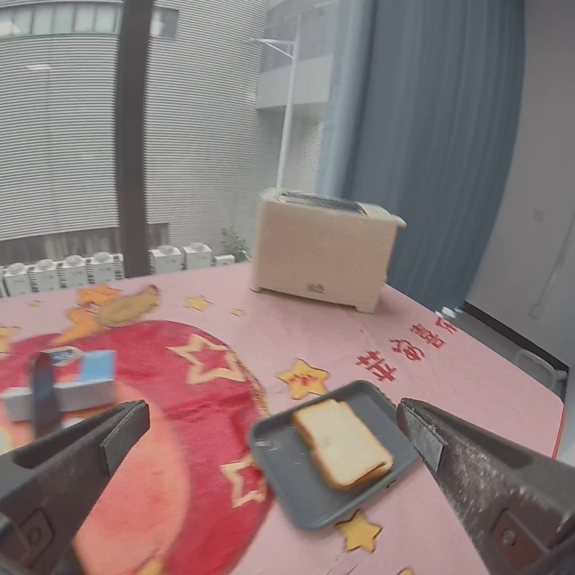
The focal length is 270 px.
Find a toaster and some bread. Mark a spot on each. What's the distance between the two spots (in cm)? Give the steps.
Toaster: at (320, 249), depth ~ 41.8 cm
Bread: at (348, 452), depth ~ 20.9 cm
Gap in the image plane ~ 19.9 cm
Depth gap = 41.8 - 20.9 = 20.9 cm
Total distance = sqrt(gap in the image plane**2 + depth gap**2) = sqrt(19.9**2 + 20.9**2) = 28.9 cm
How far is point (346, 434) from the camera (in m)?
0.227
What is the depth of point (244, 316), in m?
0.406
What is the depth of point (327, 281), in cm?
43.6
